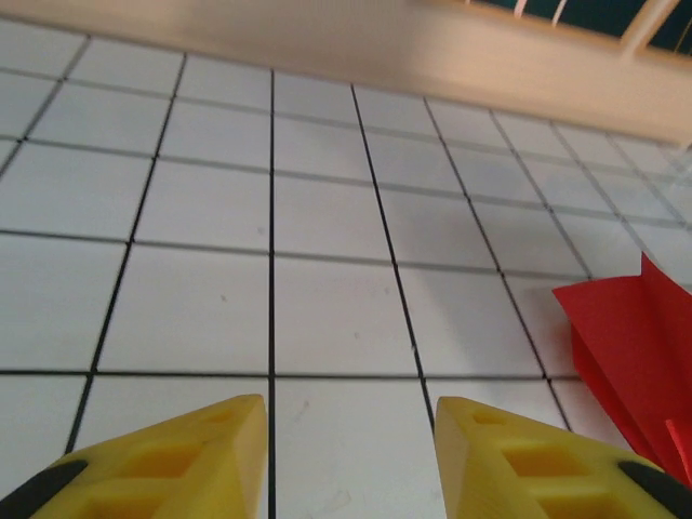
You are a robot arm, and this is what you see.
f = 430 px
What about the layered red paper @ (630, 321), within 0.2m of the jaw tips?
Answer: No
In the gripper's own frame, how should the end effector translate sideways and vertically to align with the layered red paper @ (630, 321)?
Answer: Right: 0.203m and down: 0.101m
